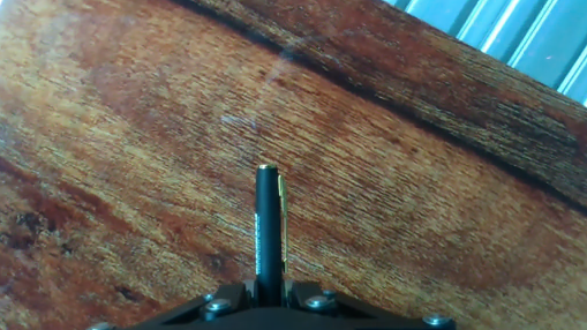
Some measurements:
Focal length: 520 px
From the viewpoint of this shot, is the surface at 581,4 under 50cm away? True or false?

True

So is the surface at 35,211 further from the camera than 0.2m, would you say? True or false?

True

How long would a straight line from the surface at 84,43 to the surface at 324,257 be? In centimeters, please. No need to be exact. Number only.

23

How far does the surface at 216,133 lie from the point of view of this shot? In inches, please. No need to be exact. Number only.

14

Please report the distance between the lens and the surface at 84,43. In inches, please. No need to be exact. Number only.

14

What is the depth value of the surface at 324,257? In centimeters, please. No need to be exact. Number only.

38

